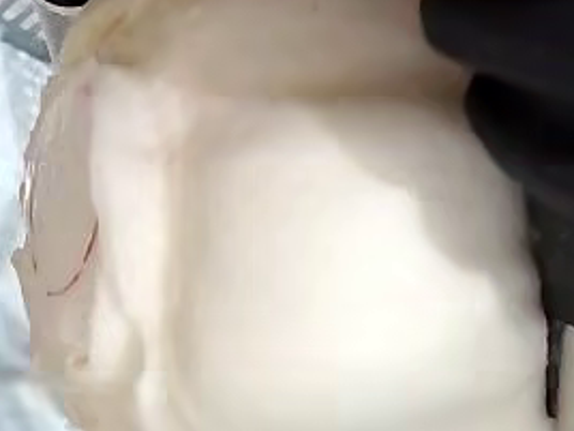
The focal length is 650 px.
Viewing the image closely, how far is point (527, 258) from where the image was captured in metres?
0.076

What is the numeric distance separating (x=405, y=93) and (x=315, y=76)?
1.0 cm

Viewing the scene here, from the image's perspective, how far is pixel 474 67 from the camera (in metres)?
0.065

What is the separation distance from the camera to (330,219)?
7.1 centimetres

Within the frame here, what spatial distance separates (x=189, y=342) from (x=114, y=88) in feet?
0.102

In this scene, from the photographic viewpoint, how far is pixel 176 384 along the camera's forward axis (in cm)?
7.6

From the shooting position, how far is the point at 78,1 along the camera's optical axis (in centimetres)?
12.7

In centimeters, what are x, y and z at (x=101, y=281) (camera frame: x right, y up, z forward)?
(-2.2, -0.8, 7.7)

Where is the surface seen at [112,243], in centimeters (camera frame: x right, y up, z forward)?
(-2.1, -0.3, 7.6)

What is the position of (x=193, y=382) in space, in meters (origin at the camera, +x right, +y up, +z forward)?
(-0.011, -0.020, 0.075)

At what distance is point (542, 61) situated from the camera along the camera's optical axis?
57 mm

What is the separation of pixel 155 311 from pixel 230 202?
0.054 ft

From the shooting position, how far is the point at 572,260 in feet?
0.228

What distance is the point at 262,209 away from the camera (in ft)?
0.236

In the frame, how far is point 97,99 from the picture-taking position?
7.9 cm

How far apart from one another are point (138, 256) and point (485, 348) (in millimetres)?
42
